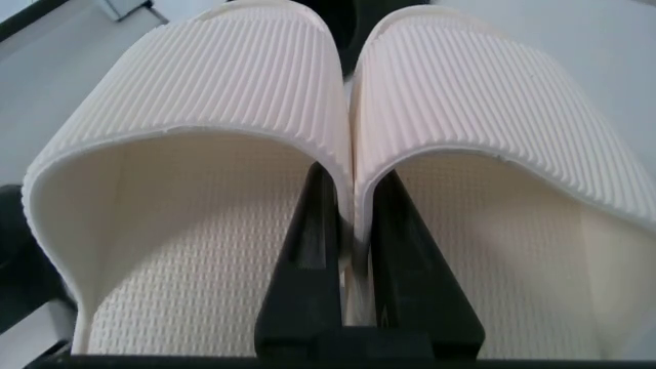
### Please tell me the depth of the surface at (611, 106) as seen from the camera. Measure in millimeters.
Looks like 238 millimeters.

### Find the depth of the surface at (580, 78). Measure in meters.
About 0.254 meters from the camera.

